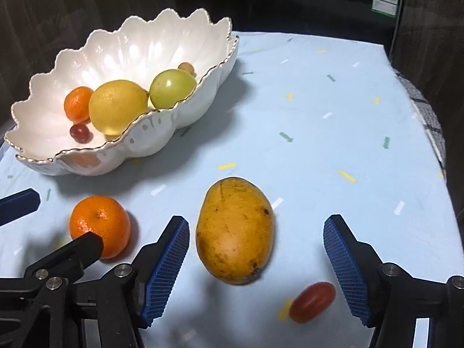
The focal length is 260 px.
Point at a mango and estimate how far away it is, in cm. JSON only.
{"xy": [235, 235], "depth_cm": 13.5}
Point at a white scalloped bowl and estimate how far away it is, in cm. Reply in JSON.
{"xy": [133, 53], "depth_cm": 32.0}
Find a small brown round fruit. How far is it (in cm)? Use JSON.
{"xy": [78, 131], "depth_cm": 22.5}
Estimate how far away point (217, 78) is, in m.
0.195
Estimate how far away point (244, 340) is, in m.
0.120
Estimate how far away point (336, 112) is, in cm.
24.5
